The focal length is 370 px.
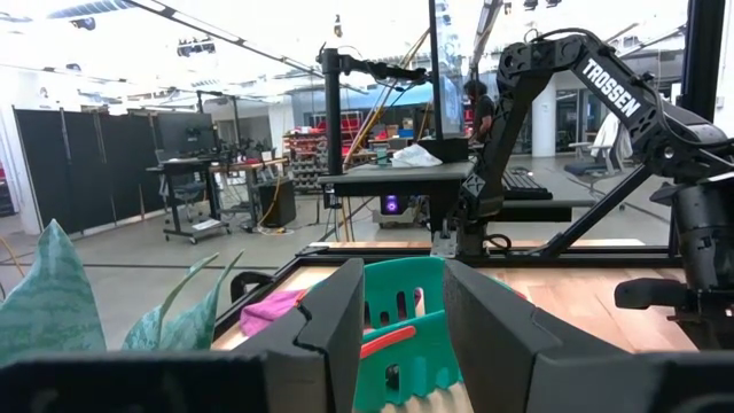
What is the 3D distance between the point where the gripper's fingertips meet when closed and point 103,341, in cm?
19.3

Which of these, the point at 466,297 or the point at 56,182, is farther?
the point at 56,182

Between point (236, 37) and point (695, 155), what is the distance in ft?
16.05

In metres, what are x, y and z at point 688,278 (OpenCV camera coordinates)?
(0.328, 0.070, 0.378)

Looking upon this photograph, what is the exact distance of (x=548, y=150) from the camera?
4571mm

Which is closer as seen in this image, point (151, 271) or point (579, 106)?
point (151, 271)

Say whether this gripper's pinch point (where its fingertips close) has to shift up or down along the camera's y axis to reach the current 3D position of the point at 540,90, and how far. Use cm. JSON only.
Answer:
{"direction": "up", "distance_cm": 21.0}

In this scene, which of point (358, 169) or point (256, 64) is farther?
point (256, 64)

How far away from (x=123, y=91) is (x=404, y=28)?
374.4 cm

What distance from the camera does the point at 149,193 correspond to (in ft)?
15.82

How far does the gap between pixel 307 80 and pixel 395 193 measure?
4.36m

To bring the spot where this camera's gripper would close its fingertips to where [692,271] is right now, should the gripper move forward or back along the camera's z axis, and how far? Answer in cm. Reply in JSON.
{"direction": "forward", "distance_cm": 26.3}

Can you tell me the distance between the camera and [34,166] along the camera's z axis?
12.194 feet

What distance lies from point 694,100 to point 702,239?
365mm

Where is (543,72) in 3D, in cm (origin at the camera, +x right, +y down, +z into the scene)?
(26.0, -20.7, 55.6)

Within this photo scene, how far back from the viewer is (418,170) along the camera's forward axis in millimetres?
1180

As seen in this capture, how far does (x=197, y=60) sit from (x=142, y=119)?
1.04 meters

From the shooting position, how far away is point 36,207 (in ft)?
12.20

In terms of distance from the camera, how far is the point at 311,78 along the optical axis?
5.02 metres

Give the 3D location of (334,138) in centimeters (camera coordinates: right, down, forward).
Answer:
(-11.6, -23.2, 120.3)

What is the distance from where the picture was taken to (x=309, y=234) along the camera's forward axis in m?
3.73

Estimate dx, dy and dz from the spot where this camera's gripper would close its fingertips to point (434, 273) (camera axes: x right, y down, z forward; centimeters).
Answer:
(7.5, 6.6, 38.6)

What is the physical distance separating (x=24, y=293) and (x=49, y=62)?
5.66 meters

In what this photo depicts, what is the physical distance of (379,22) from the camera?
4491 mm

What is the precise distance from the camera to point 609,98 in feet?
1.49

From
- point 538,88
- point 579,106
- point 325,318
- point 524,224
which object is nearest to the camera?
point 325,318

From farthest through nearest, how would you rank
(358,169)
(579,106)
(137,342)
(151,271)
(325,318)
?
(579,106), (151,271), (358,169), (137,342), (325,318)
